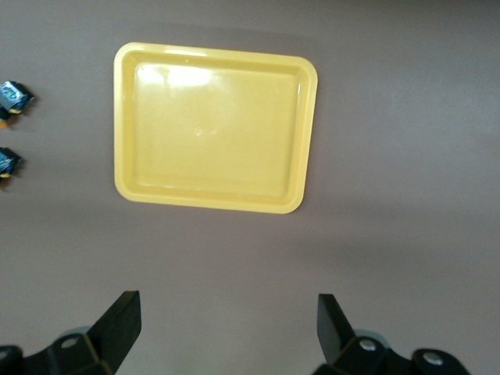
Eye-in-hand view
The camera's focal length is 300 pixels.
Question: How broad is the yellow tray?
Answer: About 33.4 cm across.

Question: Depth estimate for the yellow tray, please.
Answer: Maybe 53.7 cm.

